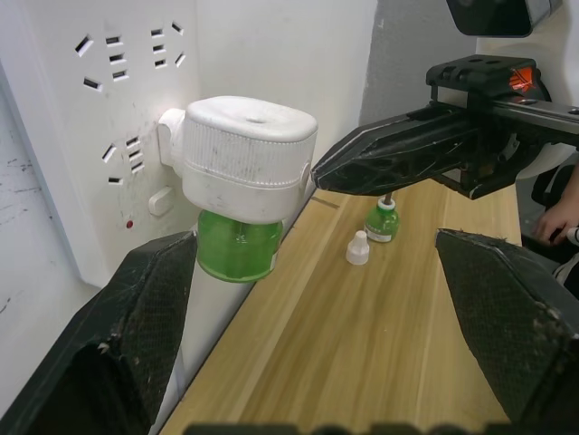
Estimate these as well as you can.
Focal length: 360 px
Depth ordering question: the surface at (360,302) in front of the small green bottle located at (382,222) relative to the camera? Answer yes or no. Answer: yes
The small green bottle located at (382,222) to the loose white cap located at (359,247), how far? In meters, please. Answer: approx 0.057 meters
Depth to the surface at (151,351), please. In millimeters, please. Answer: The camera is 70 millimeters from the surface at (151,351).
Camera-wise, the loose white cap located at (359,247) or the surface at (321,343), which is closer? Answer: Should be the surface at (321,343).
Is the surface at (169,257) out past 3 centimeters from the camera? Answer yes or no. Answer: yes
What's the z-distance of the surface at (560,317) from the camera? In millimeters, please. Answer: The depth is 60 millimeters.
